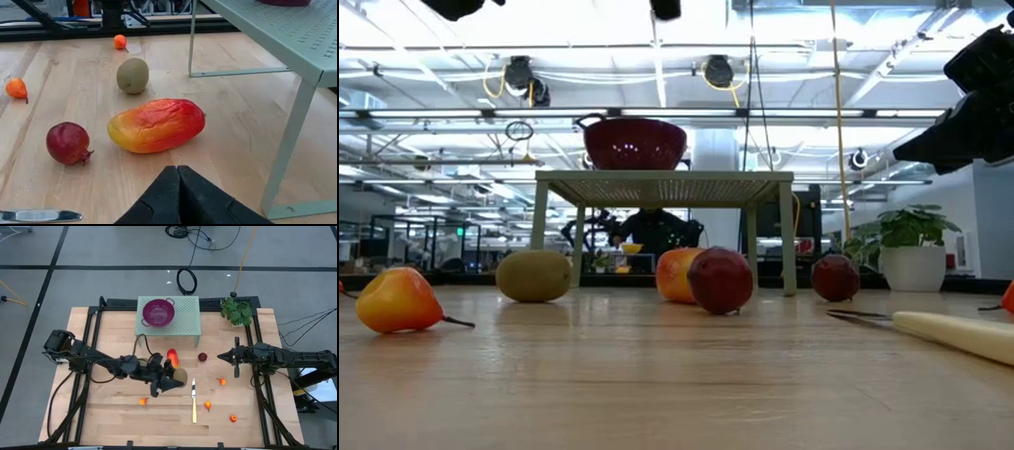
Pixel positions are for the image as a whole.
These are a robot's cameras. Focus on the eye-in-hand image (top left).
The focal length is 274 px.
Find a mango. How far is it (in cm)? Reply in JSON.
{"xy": [156, 126], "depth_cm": 31.9}
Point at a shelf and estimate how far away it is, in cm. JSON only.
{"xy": [317, 26], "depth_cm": 25.0}
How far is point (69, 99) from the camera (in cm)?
45.1
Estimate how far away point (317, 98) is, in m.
0.451
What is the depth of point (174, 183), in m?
0.086
